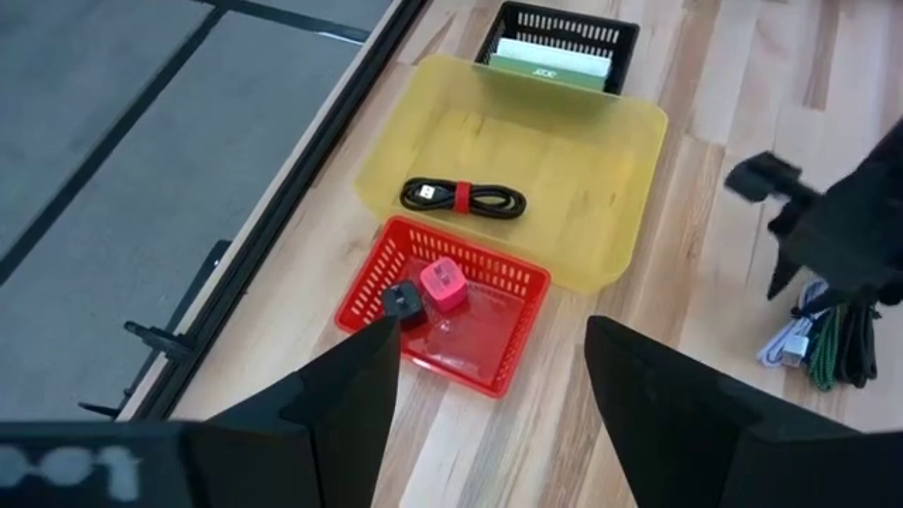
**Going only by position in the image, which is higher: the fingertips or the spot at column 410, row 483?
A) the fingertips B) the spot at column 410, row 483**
A) the fingertips

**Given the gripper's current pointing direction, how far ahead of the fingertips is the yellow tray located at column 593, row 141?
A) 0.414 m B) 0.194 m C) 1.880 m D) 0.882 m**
A) 0.414 m

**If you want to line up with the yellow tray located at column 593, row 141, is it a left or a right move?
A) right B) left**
A) right

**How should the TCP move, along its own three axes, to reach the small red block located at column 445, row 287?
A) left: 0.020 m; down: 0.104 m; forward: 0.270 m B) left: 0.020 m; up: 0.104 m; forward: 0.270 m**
A) left: 0.020 m; down: 0.104 m; forward: 0.270 m

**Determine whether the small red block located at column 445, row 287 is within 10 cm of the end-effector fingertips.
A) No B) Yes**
A) No

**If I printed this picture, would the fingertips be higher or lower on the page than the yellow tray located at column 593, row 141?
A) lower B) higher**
A) lower

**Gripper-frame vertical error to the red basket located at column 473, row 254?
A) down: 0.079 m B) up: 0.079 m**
A) down: 0.079 m

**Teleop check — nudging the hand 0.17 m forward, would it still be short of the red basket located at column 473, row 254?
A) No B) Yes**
B) Yes

